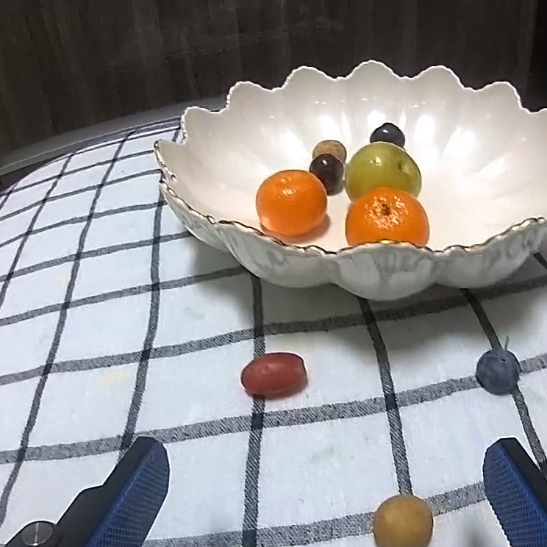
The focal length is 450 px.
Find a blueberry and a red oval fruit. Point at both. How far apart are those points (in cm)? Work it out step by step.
Blueberry: pixel (499, 370), depth: about 19.3 cm
Red oval fruit: pixel (279, 373), depth: about 19.9 cm
Difference across the image: about 9.9 cm
Depth difference = 19.9 - 19.3 = 0.6 cm
Total distance = sqrt(difference across the image^2 + depth difference^2) = sqrt(9.9^2 + 0.6^2) = 9.9 cm
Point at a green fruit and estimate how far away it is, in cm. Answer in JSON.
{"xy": [381, 164], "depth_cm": 25.8}
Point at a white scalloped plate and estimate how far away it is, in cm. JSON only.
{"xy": [507, 180], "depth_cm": 30.7}
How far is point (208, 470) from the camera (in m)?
0.178
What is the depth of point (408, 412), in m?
0.194
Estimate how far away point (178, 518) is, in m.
0.162
